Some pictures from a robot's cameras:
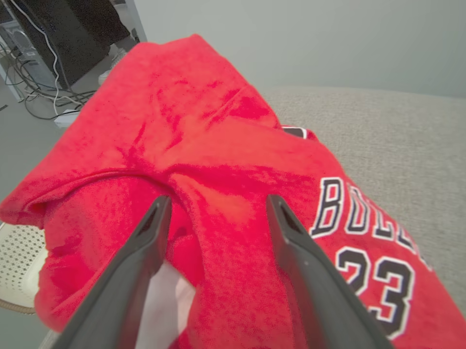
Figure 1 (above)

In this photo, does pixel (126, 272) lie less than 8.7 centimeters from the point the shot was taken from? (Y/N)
Y.

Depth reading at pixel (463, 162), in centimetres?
18.8

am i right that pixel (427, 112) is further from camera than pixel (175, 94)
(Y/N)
Y.

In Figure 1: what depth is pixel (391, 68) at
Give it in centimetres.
45.7

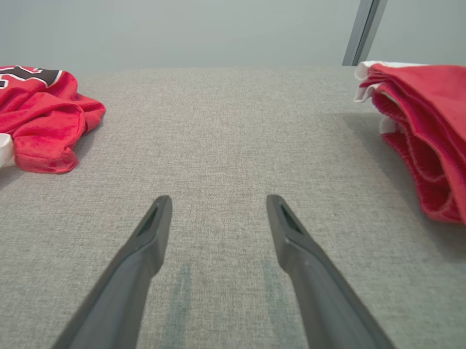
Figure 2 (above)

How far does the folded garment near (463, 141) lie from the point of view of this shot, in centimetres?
13.0

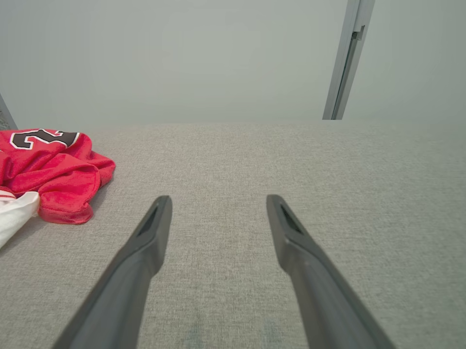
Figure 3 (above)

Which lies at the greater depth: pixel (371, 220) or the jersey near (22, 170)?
jersey near (22, 170)

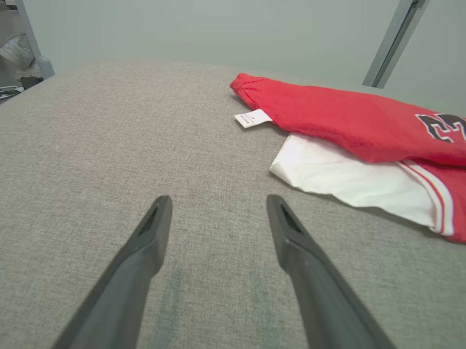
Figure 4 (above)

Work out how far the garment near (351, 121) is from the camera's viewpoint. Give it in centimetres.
22.6

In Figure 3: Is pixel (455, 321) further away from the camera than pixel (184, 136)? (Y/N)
N.

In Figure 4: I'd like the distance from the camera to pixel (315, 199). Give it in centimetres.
18.3

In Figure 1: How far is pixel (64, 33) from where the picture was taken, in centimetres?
115.2

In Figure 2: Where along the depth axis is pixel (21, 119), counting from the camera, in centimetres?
20.0

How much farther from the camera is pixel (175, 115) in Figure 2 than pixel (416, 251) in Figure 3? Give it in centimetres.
5.5

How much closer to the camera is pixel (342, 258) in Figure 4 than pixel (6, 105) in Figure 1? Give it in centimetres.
120.4

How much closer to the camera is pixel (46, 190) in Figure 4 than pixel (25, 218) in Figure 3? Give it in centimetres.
3.9

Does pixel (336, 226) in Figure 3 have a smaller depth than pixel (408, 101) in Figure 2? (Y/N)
N.

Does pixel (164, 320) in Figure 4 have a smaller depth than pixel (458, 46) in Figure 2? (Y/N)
Y.

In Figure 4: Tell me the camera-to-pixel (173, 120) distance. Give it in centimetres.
24.4

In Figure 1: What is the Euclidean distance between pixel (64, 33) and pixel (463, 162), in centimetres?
157.0

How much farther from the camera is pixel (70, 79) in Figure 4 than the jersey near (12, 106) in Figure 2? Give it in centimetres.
10.2

